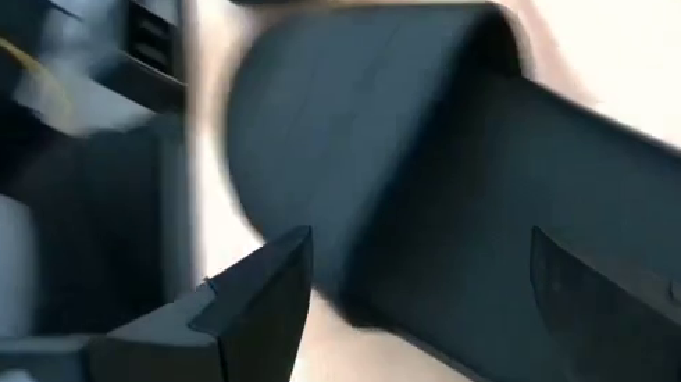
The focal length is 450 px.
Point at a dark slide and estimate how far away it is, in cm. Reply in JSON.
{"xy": [406, 149], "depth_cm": 12.8}
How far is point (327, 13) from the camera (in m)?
0.167
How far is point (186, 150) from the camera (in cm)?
24.5
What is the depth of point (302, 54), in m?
0.164
